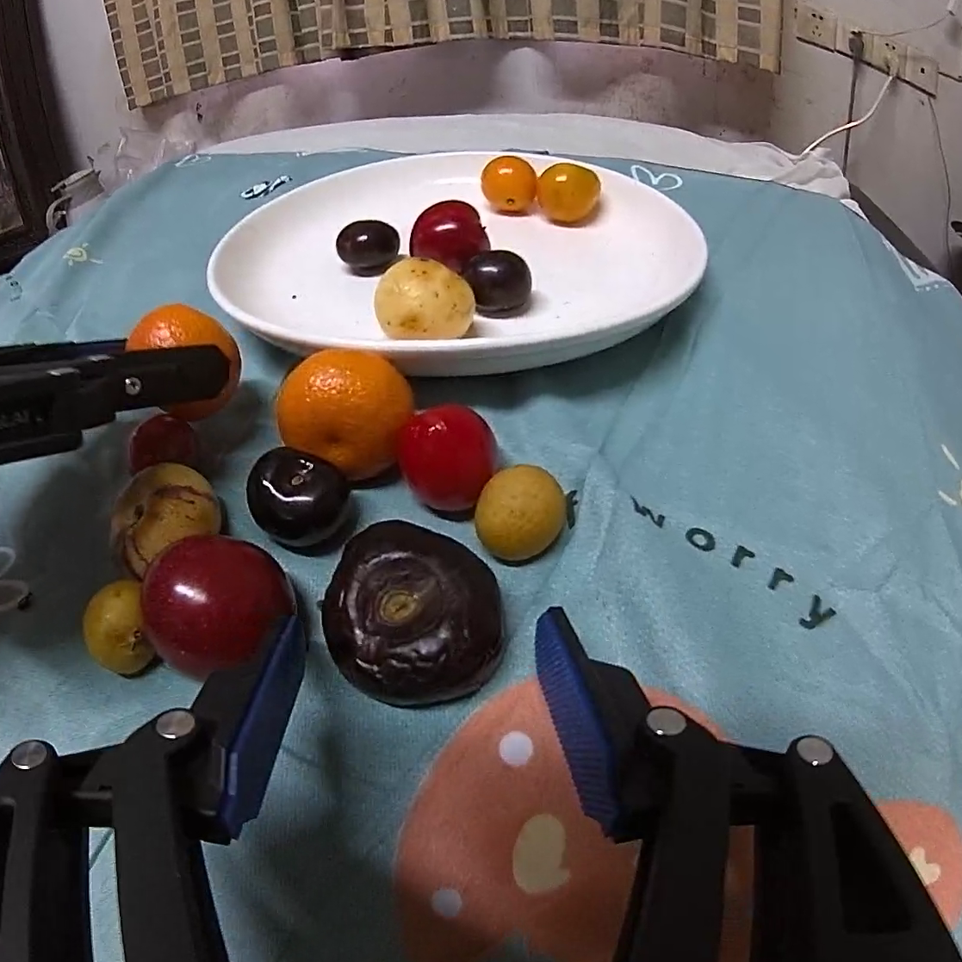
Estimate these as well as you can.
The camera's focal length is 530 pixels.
Q1. With the orange at pixel 170,329 as the destination, does the plate at pixel 621,269 travel closer to the camera or farther from the camera? Format: JSON
A1. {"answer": "closer"}

Q2. Is the wrinkled dark purple fruit at pixel 414,636 narrow enough for the fingers, given they open to 11 centimetres? Format: JSON
A2. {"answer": true}

Q3. Look at the plate at pixel 621,269. Is the wrinkled dark purple fruit at pixel 414,636 closer to the camera than that, or farther? Format: JSON
A3. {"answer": "closer"}

Q4. The plate at pixel 621,269 stays put; if you carried the big red plum at pixel 215,606 there, would you move it right or left across the image? Format: JSON
A4. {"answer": "right"}

Q5. Down or up in the picture: which way must the plate at pixel 621,269 go to end up at the red fruit at pixel 448,456? Format: JSON
A5. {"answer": "down"}

Q6. If the robot picked up the wrinkled dark purple fruit at pixel 414,636, would it need to carry it left or right to reach the plate at pixel 621,269? Format: JSON
A6. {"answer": "right"}

Q7. the move from the plate at pixel 621,269 to the brown fruit at pixel 163,512 in camera left/right, up/down, forward/back? In centimeters, please. Roughly is fine. Use signs: + is left and down and forward. Format: JSON
A7. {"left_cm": 18, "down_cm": 12, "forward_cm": -10}

